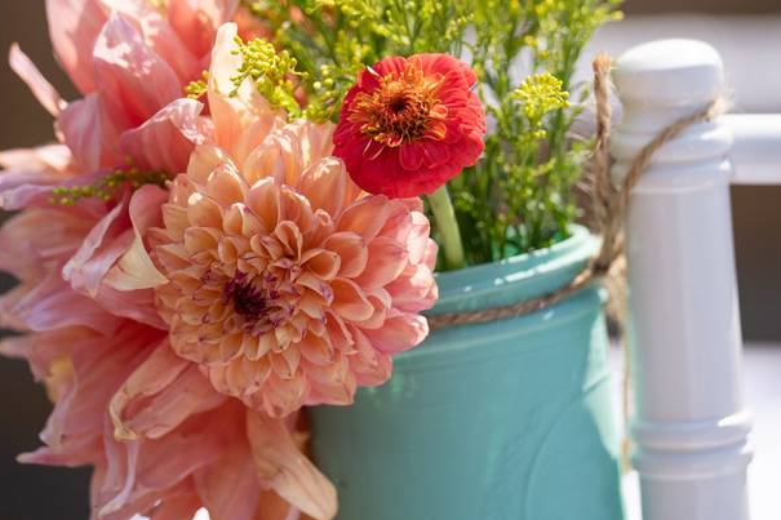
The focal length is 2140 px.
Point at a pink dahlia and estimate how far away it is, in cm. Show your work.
Location: (287, 267)
Edges: (213, 58), (360, 383)
Size in the image = sqrt((360 - 213)^2 + (383 - 58)^2) = 357 px
Real size: about 8.8 cm
Distance from the camera = focal length * real size / size in the image = 2140 * 8.8 / 357 = 52.8 cm
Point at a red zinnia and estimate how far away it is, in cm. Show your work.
Location: (411, 125)
Edges: (349, 172), (475, 76)
Size in the image = sqrt((475 - 349)^2 + (172 - 76)^2) = 158 px
Real size: about 3.9 cm
Distance from the camera = focal length * real size / size in the image = 2140 * 3.9 / 158 = 52.8 cm
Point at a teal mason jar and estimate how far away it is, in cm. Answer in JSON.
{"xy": [489, 518], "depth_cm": 57.7}
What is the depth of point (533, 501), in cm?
57.9
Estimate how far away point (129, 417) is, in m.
0.55
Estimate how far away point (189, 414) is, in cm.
55.6
